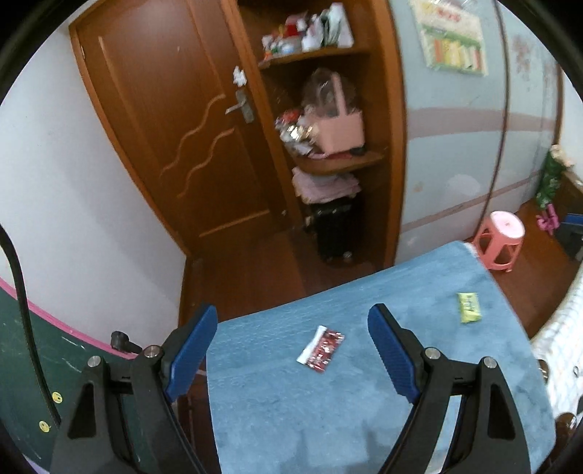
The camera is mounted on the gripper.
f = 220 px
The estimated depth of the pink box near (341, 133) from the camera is 75.1cm.
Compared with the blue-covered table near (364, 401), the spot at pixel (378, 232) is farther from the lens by 72.3cm.
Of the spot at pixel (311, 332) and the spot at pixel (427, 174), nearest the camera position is the spot at pixel (311, 332).
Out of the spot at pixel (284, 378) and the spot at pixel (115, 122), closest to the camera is the spot at pixel (284, 378).
